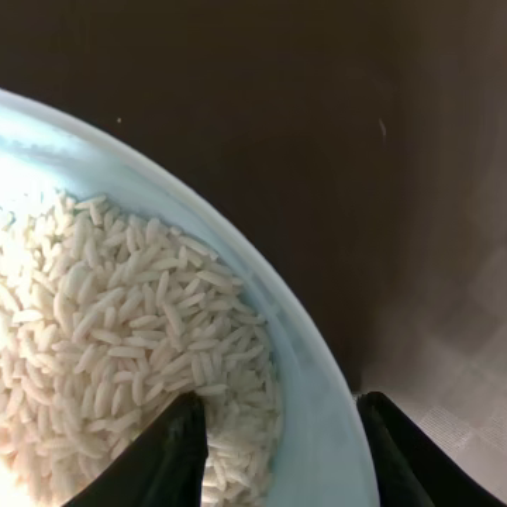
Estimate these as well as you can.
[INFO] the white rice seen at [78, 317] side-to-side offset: 1.5 in to the left.
